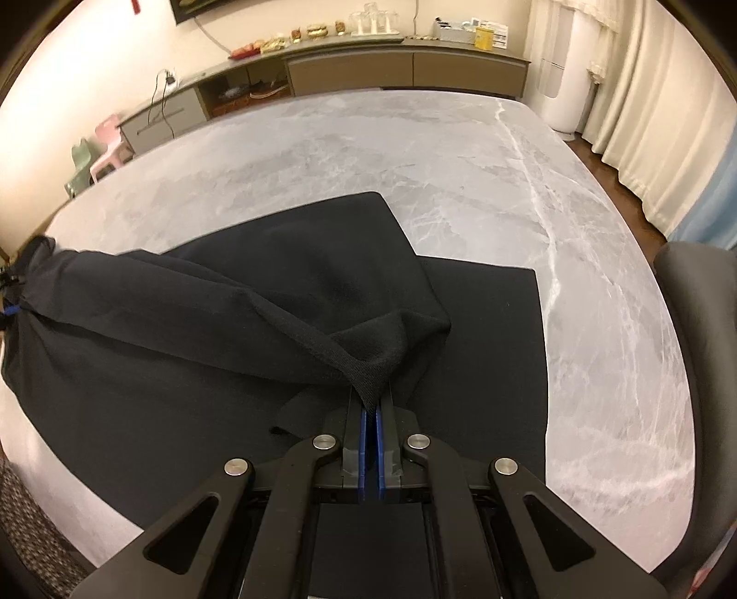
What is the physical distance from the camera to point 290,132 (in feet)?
1.053

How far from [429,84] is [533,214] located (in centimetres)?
134.3

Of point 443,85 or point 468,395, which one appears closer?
point 468,395

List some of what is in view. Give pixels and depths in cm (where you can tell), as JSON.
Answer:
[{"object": "white appliance", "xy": [567, 83]}, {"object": "grey marble table", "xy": [415, 152], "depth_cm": 27.2}, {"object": "long sideboard", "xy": [392, 69], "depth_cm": 98.5}]

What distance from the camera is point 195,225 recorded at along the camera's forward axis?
24.9 cm

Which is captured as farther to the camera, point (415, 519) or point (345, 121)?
point (345, 121)

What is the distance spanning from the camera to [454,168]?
0.840 feet

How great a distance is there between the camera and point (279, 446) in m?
0.145

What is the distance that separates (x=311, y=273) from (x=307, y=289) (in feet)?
0.039

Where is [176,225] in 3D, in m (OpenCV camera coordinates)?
(-0.214, -0.097, 0.254)

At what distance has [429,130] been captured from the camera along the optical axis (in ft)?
0.972

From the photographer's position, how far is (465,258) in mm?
205

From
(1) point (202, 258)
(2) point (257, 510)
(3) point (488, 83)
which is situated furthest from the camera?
(3) point (488, 83)

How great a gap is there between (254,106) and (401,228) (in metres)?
1.539

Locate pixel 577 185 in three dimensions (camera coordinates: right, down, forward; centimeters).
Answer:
(25.2, -15.2, 24.5)

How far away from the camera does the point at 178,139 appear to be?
1.253ft

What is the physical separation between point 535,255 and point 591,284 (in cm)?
6.1

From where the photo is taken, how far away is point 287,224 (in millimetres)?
215
